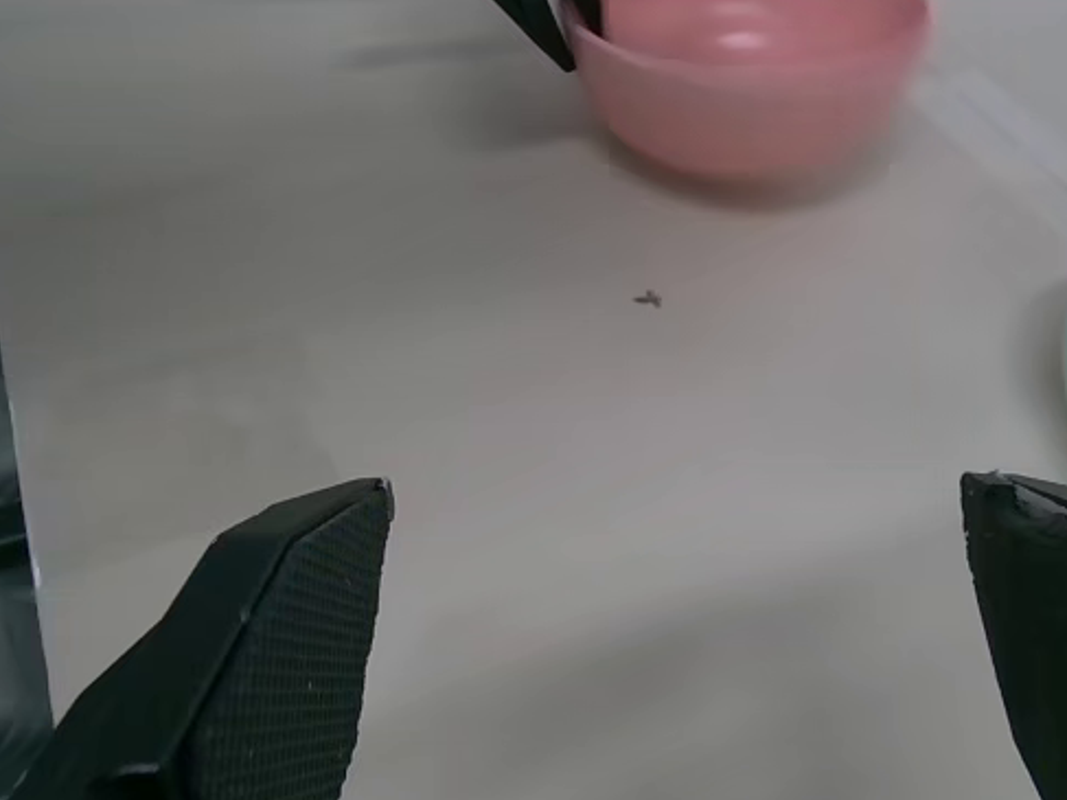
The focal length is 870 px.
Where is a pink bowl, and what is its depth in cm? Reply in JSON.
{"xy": [763, 47], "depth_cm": 35.8}
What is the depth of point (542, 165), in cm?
31.5
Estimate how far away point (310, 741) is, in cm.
7.5
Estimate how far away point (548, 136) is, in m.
0.325
